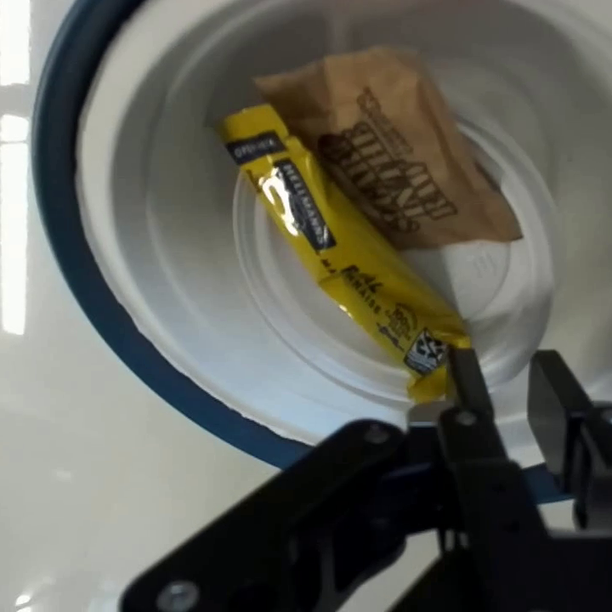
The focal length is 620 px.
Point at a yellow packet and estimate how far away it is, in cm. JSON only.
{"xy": [354, 264], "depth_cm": 15.7}
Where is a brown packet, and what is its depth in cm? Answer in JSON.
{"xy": [361, 107], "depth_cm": 12.5}
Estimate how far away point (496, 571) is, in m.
0.077
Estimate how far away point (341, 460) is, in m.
0.110
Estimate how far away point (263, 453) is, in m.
0.199
